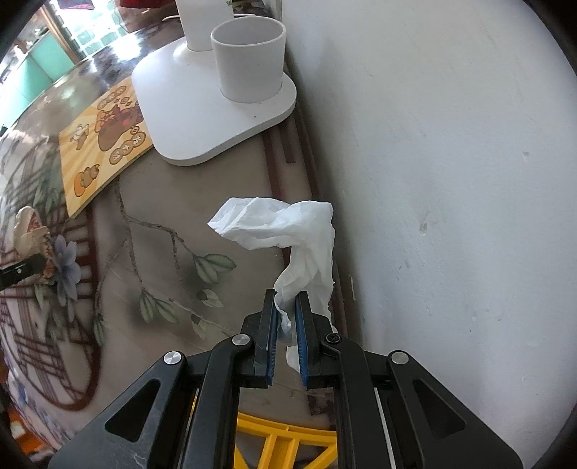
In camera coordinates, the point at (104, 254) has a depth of 16.2 cm.
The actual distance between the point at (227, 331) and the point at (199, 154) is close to 14.6 cm.
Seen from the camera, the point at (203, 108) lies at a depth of 16.9 cm.
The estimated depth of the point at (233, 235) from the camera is 10.6 cm.
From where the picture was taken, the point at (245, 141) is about 18.4 cm away.
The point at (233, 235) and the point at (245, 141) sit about 11.6 cm from each other.
